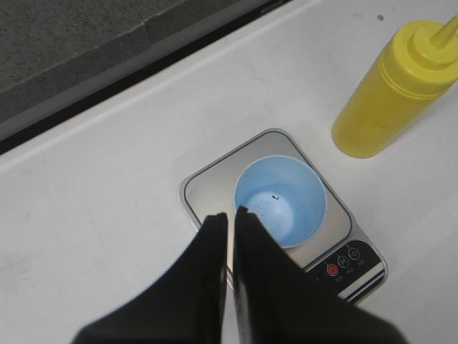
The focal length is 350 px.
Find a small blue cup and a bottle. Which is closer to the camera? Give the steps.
Small blue cup: pixel (279, 188), depth ≈ 34.0 cm
Bottle: pixel (413, 69), depth ≈ 27.1 cm
Compare the depths: 27.1 < 34.0
Answer: bottle
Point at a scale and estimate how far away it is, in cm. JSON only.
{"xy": [339, 257], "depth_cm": 35.8}
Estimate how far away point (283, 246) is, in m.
0.303
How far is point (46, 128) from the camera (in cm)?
43.5
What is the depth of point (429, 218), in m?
0.395
